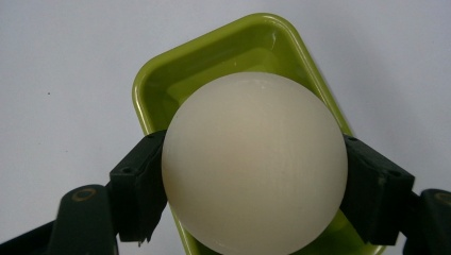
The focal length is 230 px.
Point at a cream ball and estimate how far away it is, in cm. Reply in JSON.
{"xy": [254, 160], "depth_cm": 6.6}
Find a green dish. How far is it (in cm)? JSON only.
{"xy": [255, 45], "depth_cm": 13.3}
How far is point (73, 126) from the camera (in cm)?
16.2
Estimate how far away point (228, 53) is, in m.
0.132
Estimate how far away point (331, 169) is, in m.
0.069
